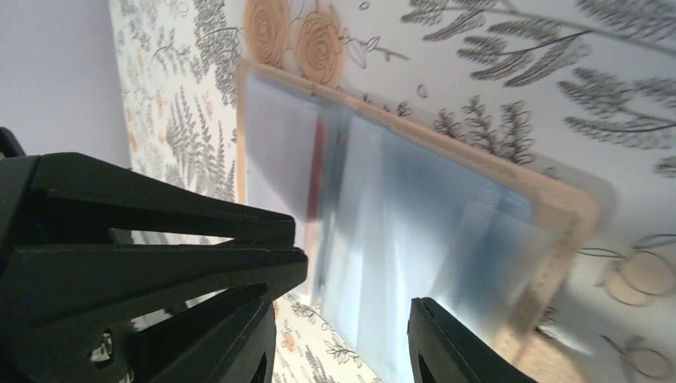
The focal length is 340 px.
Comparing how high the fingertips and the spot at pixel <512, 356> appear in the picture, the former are higher.
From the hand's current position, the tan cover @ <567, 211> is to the right.
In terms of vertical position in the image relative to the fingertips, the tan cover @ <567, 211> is further up.
